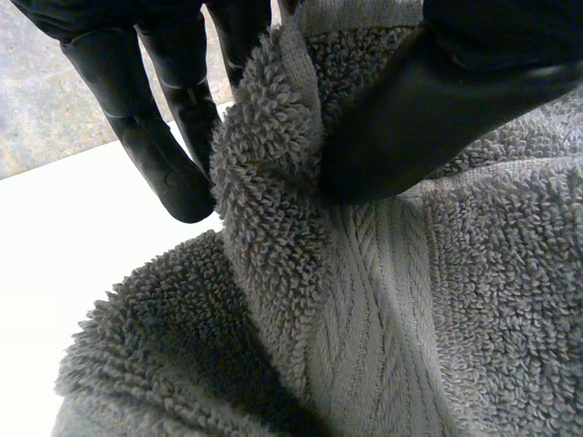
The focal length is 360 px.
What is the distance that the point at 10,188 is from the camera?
20.04 inches

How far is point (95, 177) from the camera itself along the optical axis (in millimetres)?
475

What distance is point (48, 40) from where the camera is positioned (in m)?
0.506

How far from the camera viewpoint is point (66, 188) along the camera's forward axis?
18.21 inches

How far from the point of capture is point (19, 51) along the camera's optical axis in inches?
19.72

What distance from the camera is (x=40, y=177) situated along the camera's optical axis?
521 mm

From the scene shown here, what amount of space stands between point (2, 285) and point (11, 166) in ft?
1.126

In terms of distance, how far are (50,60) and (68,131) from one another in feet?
0.340

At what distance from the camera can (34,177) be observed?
527mm

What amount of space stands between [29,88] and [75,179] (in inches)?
6.73

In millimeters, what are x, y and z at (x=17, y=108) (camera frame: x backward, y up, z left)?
(-529, 169, 410)

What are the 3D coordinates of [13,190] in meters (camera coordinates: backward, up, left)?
(-0.498, 0.043, 0.393)

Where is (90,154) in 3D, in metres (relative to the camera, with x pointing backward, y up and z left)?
(-0.563, 0.107, 0.320)

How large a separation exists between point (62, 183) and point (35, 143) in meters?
0.137

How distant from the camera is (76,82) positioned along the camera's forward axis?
0.540 metres

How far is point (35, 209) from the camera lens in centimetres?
42.6
